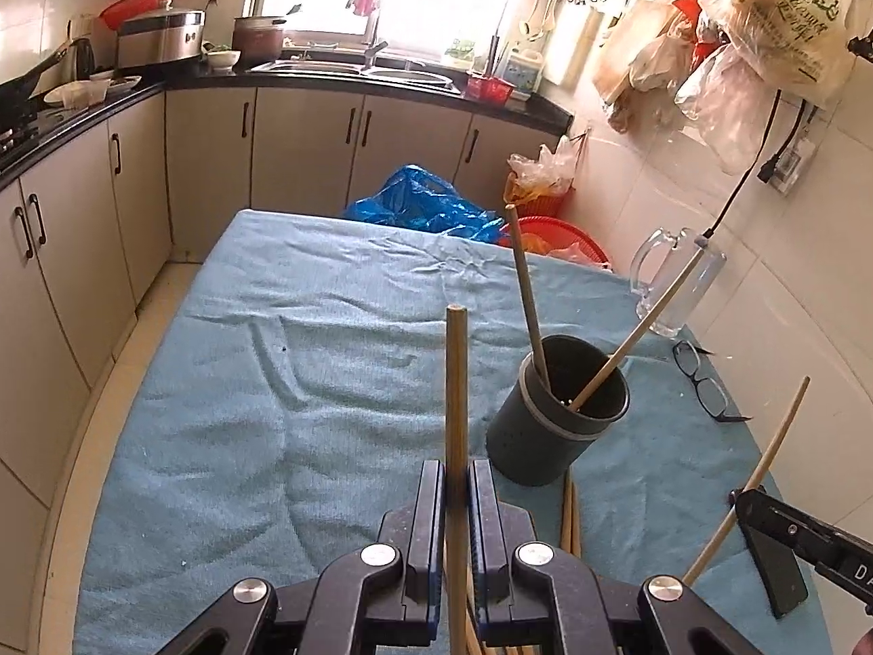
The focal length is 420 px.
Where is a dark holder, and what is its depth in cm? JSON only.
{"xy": [533, 437], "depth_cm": 29.0}
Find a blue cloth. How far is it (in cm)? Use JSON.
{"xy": [289, 409], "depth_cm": 31.2}
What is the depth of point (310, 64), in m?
1.223
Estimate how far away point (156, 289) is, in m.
1.277
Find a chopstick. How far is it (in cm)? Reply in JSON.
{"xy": [718, 538], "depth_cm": 17.0}
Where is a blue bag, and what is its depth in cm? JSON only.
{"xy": [420, 201], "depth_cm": 85.9}
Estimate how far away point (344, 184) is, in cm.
132.3
